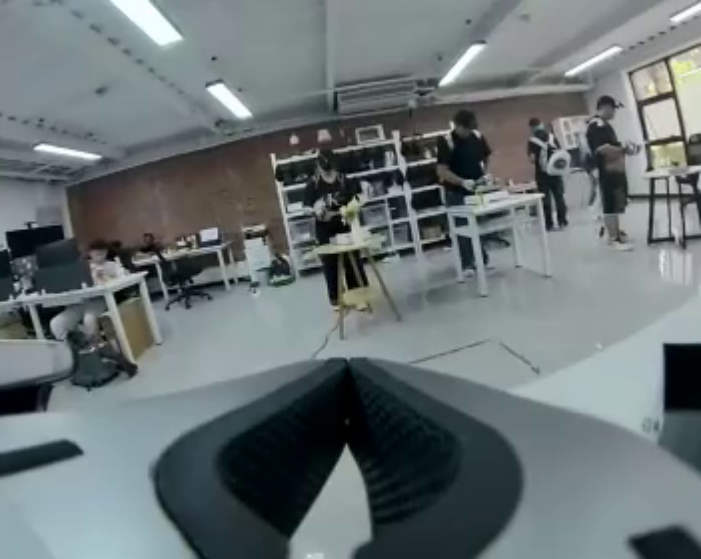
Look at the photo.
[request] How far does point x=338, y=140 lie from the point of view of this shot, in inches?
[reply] 178 in
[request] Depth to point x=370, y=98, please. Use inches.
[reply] 166 in
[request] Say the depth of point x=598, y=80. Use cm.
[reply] 366 cm
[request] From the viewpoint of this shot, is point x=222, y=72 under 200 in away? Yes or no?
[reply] yes
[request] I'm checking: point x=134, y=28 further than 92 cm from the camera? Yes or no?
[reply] yes
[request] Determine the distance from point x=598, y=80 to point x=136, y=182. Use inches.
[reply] 335 in
